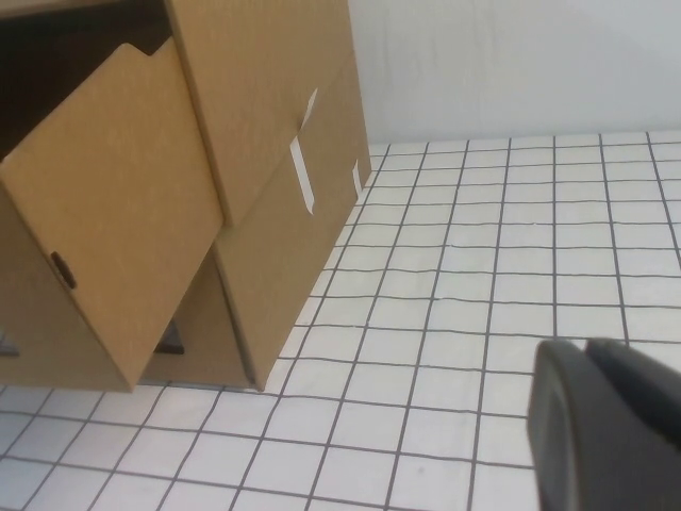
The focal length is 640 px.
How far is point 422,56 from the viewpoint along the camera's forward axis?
0.65m

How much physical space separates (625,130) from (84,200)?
0.55 metres

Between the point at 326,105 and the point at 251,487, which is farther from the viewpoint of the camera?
the point at 326,105

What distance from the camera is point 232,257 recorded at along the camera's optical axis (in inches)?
15.72

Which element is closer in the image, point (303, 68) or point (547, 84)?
point (303, 68)

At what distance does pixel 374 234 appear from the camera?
0.58 meters

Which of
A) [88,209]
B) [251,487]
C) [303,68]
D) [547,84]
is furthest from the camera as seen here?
[547,84]

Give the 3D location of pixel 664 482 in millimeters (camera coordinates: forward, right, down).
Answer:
(68, 35, 23)

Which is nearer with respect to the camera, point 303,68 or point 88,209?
point 88,209

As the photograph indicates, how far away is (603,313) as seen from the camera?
1.446 ft

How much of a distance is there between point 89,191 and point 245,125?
14.0cm

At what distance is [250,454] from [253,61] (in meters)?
0.24

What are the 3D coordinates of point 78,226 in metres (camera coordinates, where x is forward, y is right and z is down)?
(0.269, -0.106, -0.015)

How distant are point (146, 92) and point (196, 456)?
0.23 metres

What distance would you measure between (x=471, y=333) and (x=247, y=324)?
156mm

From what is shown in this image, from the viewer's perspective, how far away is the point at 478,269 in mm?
509

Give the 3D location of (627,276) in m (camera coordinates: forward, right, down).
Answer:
(0.468, 0.213, 0.010)

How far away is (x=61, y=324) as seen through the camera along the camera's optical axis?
290 mm

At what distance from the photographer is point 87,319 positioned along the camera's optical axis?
28.0cm

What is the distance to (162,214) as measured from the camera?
32.3 centimetres

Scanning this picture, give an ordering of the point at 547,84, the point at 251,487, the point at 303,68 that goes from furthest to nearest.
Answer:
the point at 547,84, the point at 303,68, the point at 251,487

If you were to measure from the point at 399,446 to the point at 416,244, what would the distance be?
0.21 meters

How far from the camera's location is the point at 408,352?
44.7 centimetres
